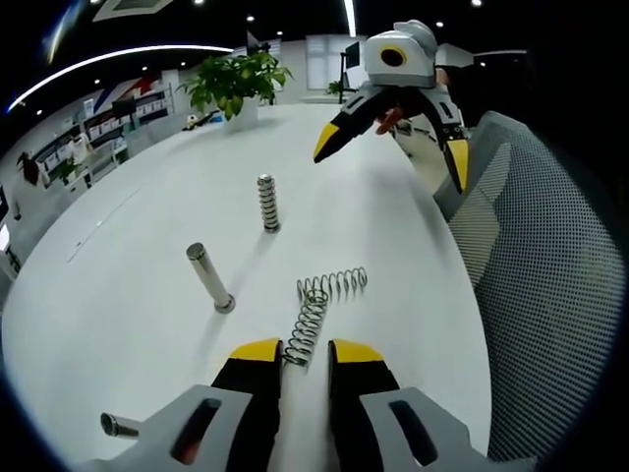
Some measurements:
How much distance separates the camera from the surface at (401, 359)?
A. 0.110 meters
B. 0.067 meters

A

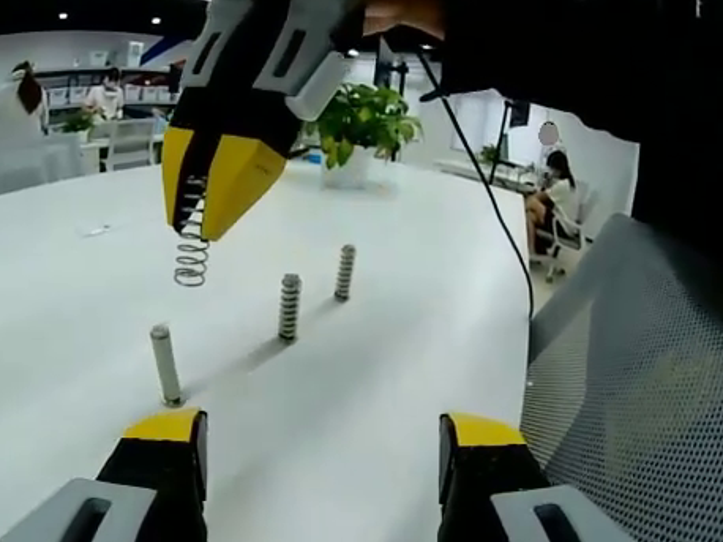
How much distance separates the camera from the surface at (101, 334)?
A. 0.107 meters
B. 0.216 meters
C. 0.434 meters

B

